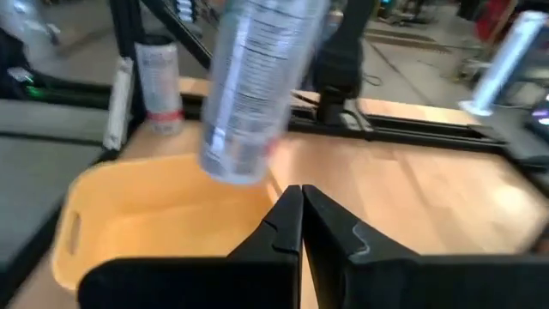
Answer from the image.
Query: If a hook dragged the yellow tray near (x=147, y=209) horizontally until it lined up with the picture's centre, would it move left or right?
Result: right
Query: If the image centre were the origin and the x-axis pointed left, would the yellow tray near (x=147, y=209)'s x value be negative or positive?
Result: positive
